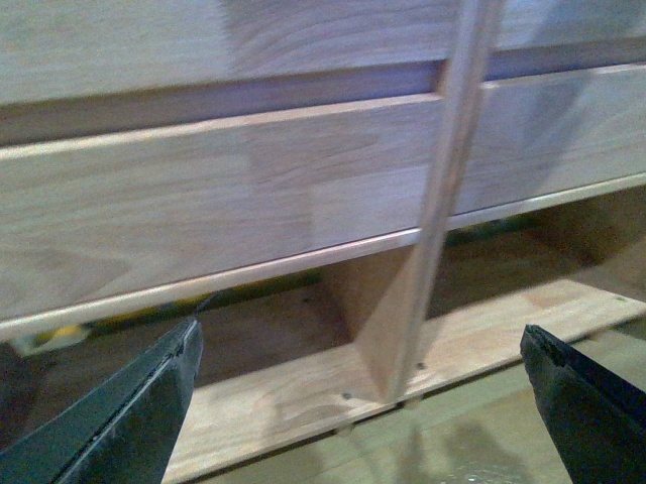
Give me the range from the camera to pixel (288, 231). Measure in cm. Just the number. 35.9
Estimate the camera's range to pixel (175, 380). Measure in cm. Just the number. 8.6
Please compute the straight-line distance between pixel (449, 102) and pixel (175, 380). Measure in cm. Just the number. 32.1
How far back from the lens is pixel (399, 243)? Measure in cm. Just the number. 42.1
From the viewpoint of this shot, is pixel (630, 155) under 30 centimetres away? Nope
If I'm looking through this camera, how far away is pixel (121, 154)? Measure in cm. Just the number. 26.8
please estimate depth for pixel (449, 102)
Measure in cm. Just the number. 33.4
